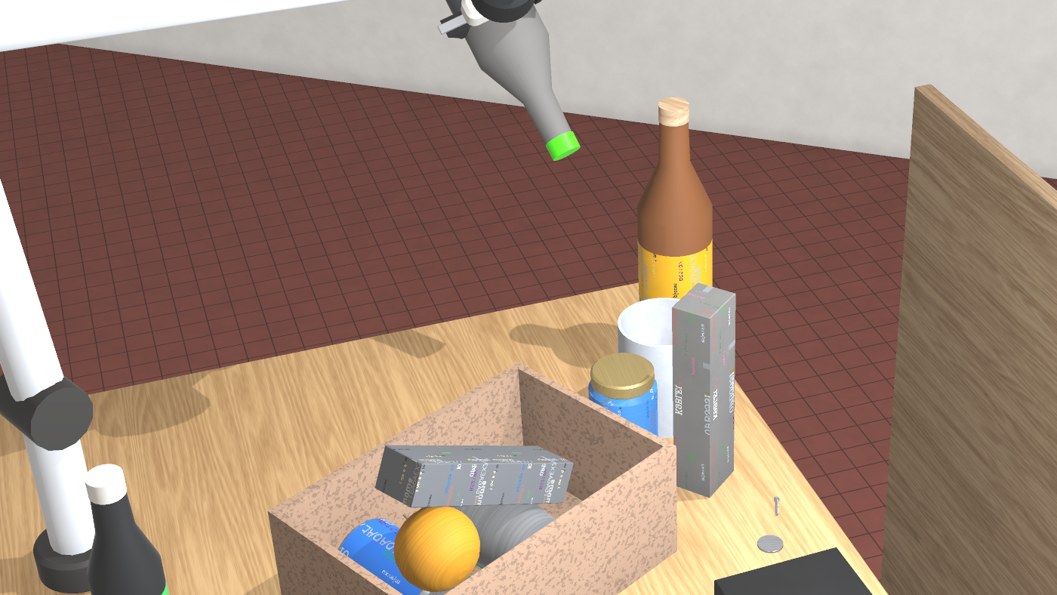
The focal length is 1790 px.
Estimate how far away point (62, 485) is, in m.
1.584
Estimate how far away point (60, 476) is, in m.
1.579
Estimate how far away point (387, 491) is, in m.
1.469
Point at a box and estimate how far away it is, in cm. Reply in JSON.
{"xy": [473, 475], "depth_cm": 149.2}
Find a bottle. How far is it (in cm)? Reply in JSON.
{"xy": [673, 214], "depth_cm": 177.1}
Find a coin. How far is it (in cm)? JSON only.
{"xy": [770, 544], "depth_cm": 163.8}
